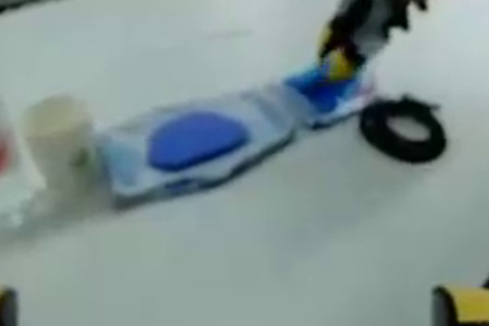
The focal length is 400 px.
Input: Suppose the picture is spun 180°: on which side of the blue lid at <195, 143> does the blue tissue pack at <312, 89> land, right or left?
A) right B) left
Output: B
Input: Suppose I flip the picture like a mirror. Where does the blue tissue pack at <312, 89> land relative to the paper cup at <60, 139>: right or left?
A) right B) left
Output: B
Input: If a cloth were dragged sideways across the view toward the left, which would be the final one it met, the paper cup at <60, 139> or the blue lid at <195, 143>?
A) the paper cup B) the blue lid
Output: A
